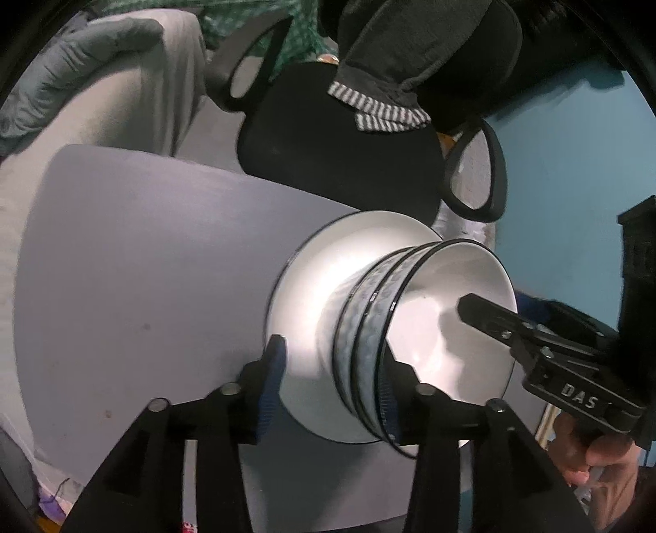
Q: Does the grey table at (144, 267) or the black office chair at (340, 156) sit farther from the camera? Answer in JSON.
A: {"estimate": "black office chair"}
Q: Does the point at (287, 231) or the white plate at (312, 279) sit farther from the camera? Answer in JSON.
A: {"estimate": "point at (287, 231)"}
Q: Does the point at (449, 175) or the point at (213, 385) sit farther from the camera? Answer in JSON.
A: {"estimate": "point at (449, 175)"}
